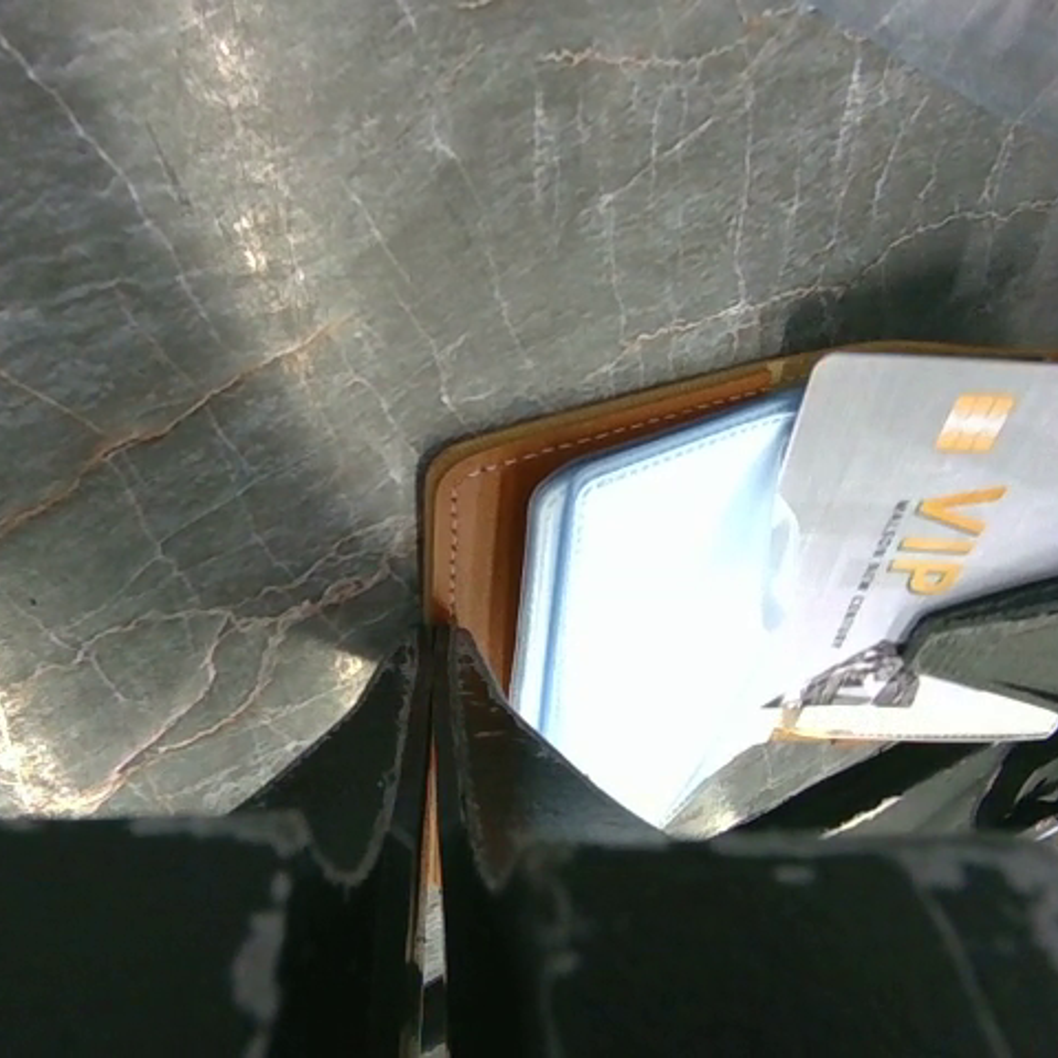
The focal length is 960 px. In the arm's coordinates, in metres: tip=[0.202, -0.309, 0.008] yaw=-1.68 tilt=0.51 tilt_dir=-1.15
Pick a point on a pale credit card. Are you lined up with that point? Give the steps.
Pale credit card: pixel (964, 461)
Where the gripper would land: (424, 639)
Error right in the picture ≈ 0.083 m
Error up in the picture ≈ 0.024 m
Picture right, in the arm's axes = (cos(yaw), sin(yaw)) = (cos(-1.68), sin(-1.68)) = (-0.109, -0.994)
Picture up, in the arm's axes = (-sin(yaw), cos(yaw)) = (0.994, -0.109)
Move = error right × picture right + error up × picture up = 0.083 × (-0.109, -0.994) + 0.024 × (0.994, -0.109) = (0.015, -0.085) m
Goal = tip + move = (0.202, -0.309) + (0.015, -0.085) = (0.217, -0.394) m
Distance to move = √(0.015² + (-0.085)²) = 0.086 m
Lined up (within 0.02 m)? 0.086 ≥ 0.02, so no
